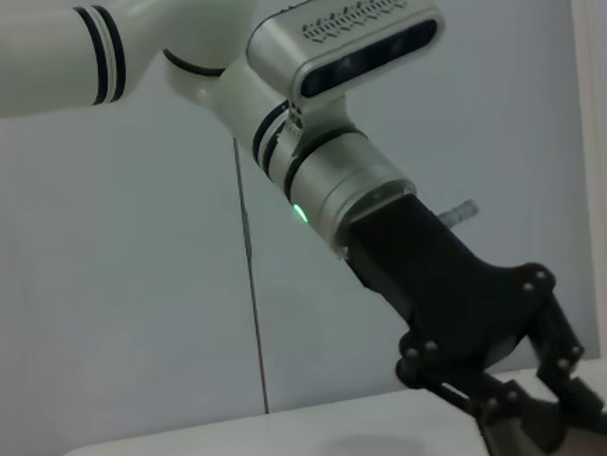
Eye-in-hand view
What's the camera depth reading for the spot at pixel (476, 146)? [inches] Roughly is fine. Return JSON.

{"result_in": 35}

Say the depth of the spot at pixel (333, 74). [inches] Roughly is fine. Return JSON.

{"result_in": 17}

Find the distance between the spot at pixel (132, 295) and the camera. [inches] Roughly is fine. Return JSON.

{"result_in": 31}

